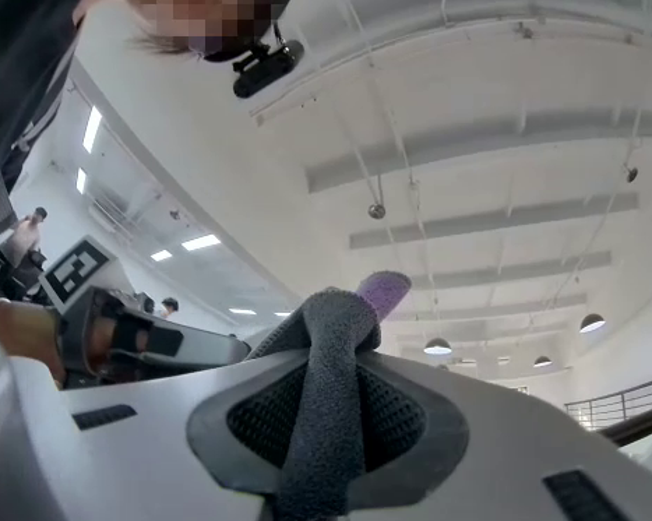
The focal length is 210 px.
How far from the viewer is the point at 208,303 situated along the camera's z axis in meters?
7.04

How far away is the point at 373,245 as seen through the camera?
3.82 metres

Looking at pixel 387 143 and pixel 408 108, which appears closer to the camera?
pixel 408 108

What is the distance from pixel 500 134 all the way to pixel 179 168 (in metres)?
3.34

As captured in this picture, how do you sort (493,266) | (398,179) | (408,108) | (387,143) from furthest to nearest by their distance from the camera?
(493,266), (398,179), (387,143), (408,108)

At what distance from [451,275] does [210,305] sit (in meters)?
7.61

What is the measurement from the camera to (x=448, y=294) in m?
4.58

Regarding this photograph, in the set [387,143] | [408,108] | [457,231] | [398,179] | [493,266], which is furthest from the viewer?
[493,266]

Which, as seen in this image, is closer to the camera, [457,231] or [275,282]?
[275,282]

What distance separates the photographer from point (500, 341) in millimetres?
5297

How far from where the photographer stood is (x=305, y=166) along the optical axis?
2.84 meters

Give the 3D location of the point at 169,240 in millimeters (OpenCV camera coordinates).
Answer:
(-4702, -540, 5551)

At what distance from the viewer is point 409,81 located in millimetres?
1615

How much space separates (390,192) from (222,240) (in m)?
2.38

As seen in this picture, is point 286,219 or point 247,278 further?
point 247,278

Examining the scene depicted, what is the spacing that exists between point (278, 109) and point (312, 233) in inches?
68.86

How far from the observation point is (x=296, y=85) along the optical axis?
171.2 centimetres

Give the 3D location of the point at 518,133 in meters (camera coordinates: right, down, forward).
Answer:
(2.234, -1.457, 1.663)

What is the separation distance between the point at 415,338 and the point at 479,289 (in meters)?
3.21

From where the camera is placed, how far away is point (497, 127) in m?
1.74

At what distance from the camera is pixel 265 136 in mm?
2332

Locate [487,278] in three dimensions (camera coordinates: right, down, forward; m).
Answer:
(3.434, 0.422, 3.809)

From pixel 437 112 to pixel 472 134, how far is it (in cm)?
52.3
